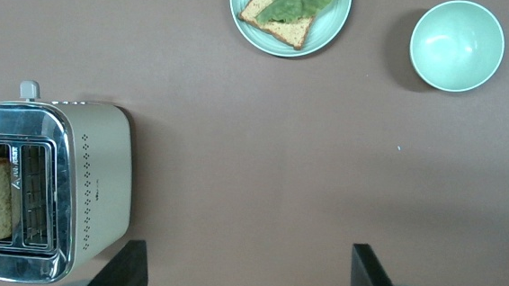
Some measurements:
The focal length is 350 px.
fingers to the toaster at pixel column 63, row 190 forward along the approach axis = 30 centimeters
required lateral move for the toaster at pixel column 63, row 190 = left
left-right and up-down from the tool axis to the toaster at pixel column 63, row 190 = 27 centimeters left / 4 centimeters down
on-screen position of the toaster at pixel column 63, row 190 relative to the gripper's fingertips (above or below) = above
